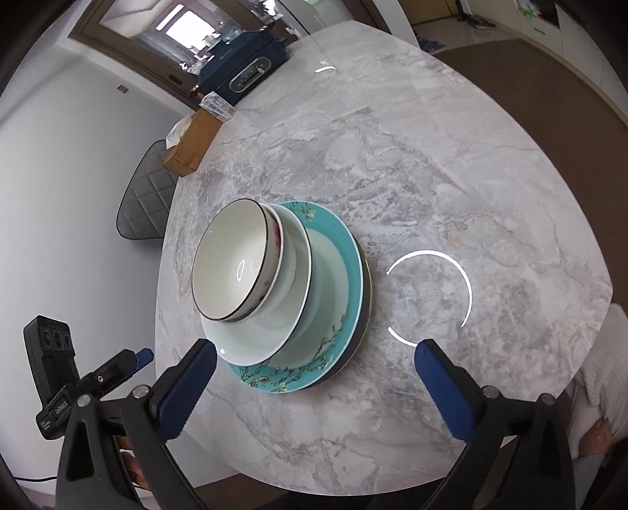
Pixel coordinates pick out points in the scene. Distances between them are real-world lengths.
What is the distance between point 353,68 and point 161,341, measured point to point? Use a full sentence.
The estimated distance from point 161,341 to point 353,68 is 74.3 cm.
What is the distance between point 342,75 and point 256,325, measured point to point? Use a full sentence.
The estimated distance from point 256,325 to point 342,75 is 50.5 cm.
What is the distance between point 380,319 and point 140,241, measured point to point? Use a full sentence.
The estimated distance from point 140,241 to point 380,319 is 115.7 cm.
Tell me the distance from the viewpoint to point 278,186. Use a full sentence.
The distance from the camera to point 278,186 is 36.4 cm.
